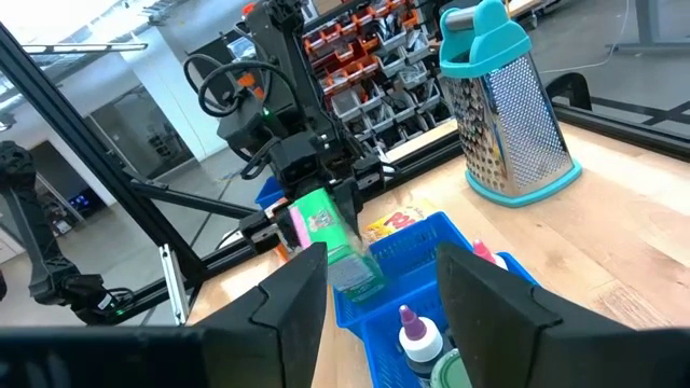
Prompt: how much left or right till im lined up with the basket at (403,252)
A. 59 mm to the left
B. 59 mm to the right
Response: B.

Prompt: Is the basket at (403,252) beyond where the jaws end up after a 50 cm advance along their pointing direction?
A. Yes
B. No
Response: B.

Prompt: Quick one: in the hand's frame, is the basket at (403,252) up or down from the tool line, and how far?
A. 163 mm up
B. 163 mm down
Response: B.

